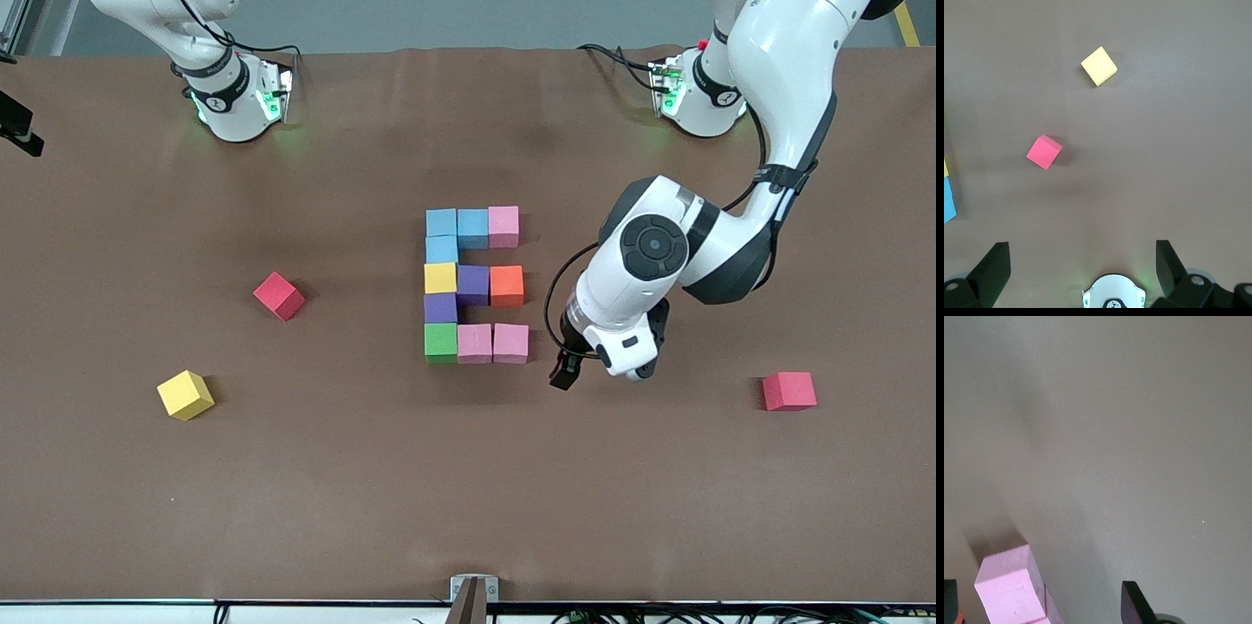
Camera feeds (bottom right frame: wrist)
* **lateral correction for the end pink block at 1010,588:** 3.8 cm to the left
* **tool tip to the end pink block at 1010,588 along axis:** 12.0 cm
